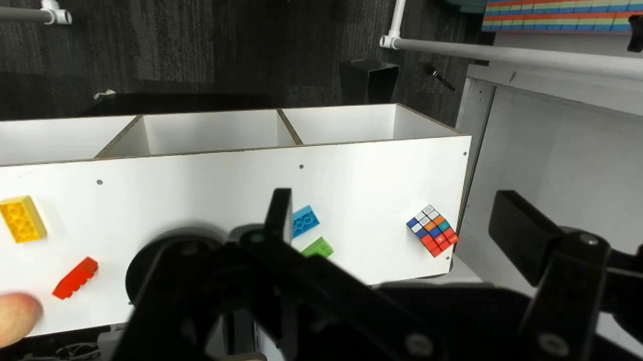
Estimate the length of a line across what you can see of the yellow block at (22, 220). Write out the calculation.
Actual size ~ 6.6 cm
Endpoints: (12, 198), (32, 241)
Apparent size = sqrt((32 - 12)**2 + (241 - 198)**2) = 47 px
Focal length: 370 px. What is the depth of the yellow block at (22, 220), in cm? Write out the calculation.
Depth = focal length * actual size / apparent size = 370 * 6.6 / 47 = 52.0 cm
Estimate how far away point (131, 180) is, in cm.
54.9
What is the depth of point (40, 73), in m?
1.239
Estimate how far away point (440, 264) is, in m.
0.743
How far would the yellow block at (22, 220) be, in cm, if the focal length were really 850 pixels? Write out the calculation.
Depth = focal length * actual size / apparent size = 850 * 6.6 / 47 = 119.4 cm
